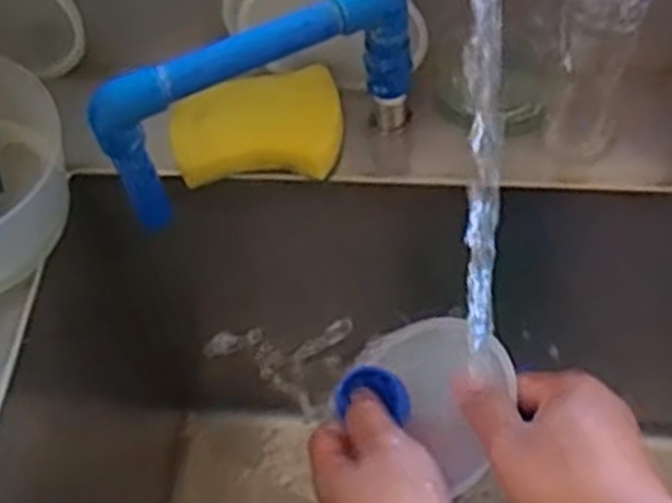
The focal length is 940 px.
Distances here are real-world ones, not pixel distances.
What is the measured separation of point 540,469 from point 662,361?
1.655 ft

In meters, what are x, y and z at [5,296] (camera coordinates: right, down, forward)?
(-0.195, 0.026, 0.553)

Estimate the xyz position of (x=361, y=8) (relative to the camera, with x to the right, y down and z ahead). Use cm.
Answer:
(1.4, -12.9, 49.4)

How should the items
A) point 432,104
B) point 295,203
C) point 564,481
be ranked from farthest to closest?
point 295,203
point 432,104
point 564,481

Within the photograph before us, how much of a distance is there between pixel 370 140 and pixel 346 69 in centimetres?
4.8

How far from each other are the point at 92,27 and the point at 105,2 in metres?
0.024

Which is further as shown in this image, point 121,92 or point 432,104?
point 432,104

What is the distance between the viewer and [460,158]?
0.604 meters

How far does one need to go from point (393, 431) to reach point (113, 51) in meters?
0.325

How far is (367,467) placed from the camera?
0.485 metres

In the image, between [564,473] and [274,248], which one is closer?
[564,473]

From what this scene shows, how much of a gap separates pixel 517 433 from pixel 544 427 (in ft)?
0.044

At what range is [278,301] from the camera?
0.873m

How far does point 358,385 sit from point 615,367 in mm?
443

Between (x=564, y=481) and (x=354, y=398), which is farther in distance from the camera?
(x=354, y=398)

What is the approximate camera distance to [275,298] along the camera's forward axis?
2.864 feet

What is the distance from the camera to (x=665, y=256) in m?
0.915

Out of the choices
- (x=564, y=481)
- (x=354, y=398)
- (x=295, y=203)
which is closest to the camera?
(x=564, y=481)

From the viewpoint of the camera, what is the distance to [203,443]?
884 millimetres

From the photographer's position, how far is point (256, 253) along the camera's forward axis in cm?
86.0

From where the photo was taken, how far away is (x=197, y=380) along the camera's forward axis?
862 mm

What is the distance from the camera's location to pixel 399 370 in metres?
0.562

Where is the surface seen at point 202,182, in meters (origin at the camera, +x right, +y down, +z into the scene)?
(-0.082, -0.042, 0.573)
